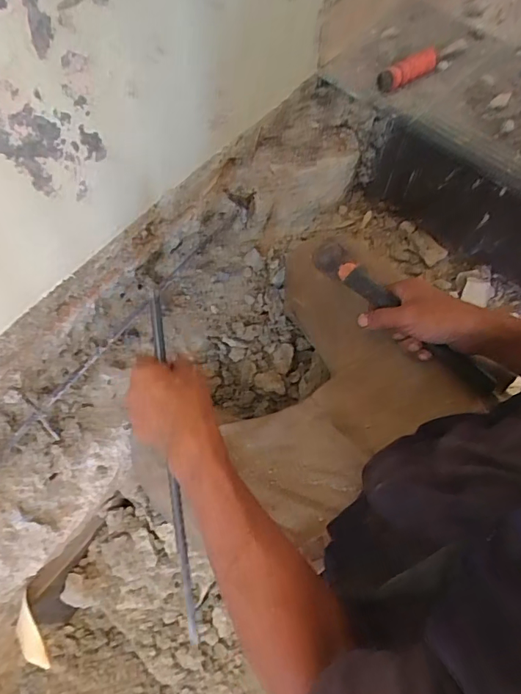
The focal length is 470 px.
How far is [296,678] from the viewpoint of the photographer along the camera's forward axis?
1.032 ft

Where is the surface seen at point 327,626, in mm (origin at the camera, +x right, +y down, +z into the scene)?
(47, 196, 331)

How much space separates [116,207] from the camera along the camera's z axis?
58.4 cm

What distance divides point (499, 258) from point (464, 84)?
29.9 cm

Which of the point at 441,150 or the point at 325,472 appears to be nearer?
the point at 325,472

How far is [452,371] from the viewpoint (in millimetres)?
554

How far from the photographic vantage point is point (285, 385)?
0.79 metres

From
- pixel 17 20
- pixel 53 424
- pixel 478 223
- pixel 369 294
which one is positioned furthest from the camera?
pixel 478 223

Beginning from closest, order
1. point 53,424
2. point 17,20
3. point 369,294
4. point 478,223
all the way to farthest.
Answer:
1. point 17,20
2. point 369,294
3. point 53,424
4. point 478,223

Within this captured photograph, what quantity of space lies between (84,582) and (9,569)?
0.638ft

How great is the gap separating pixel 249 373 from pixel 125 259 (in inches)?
10.77

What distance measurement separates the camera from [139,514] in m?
0.84

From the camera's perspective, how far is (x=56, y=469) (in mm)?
708

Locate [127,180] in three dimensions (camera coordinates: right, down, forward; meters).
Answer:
(-0.161, -0.202, 0.570)

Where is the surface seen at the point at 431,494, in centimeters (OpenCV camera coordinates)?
(10.8, 9.3, 29.8)

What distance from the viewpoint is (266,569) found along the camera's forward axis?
14.13 inches

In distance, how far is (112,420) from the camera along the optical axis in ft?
2.42

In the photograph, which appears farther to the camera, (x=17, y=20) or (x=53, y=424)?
(x=53, y=424)

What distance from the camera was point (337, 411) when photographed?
58.5cm

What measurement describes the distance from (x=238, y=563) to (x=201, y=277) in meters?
0.52

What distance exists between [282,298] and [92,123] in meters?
0.42

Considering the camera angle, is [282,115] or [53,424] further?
[282,115]

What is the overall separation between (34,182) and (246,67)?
35.7 centimetres
